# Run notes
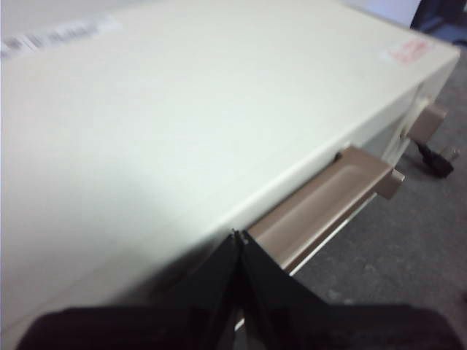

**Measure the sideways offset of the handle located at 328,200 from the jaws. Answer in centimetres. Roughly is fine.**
right 4

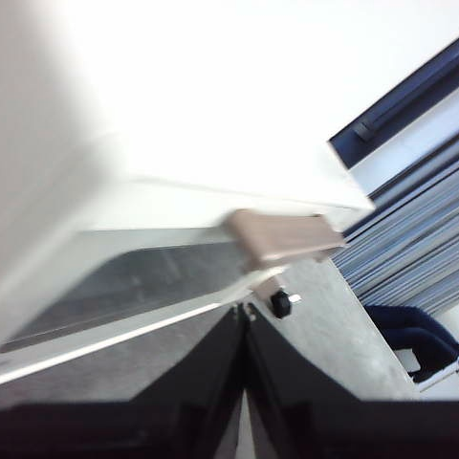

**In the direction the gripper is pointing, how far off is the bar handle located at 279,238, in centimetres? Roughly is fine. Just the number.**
10

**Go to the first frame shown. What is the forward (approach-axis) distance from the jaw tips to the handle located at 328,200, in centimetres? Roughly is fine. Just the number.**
4

